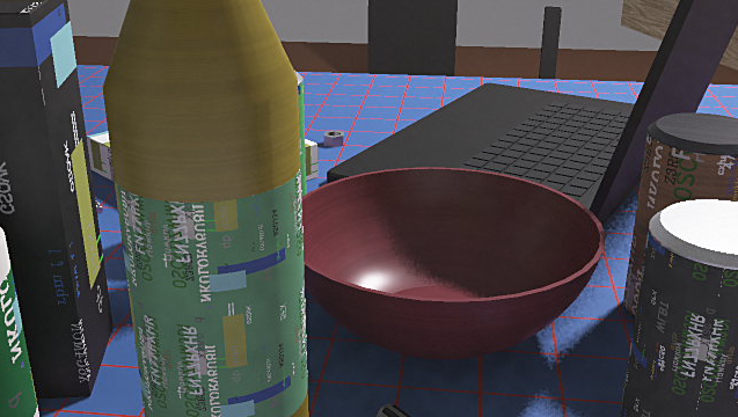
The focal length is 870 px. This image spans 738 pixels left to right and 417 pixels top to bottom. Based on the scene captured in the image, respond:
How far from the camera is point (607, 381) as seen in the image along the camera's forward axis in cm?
47.8

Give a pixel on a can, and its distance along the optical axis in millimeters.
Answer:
(711, 343), 361 millimeters

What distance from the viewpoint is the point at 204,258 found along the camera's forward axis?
1.092 feet

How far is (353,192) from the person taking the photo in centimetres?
57.9

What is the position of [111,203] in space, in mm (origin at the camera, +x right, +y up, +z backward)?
(-211, 4, -708)

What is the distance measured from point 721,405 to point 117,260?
0.411 m

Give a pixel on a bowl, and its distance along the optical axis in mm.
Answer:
(446, 258), 585 mm

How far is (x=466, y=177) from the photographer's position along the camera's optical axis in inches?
23.28

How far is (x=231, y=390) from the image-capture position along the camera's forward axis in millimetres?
358

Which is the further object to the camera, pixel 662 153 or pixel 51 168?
pixel 662 153

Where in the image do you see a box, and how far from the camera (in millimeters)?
[12,152], 405 millimeters

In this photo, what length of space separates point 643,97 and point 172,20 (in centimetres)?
37.0

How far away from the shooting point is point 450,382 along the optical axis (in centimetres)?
47.6

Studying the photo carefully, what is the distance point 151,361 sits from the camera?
14.27 inches

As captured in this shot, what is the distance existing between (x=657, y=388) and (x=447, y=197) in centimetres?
24.0

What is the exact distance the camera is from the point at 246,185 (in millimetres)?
327

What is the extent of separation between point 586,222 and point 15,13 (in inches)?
13.11

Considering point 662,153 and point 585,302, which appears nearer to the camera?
point 662,153

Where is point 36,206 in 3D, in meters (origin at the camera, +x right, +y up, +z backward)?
(-0.160, 0.001, -0.417)
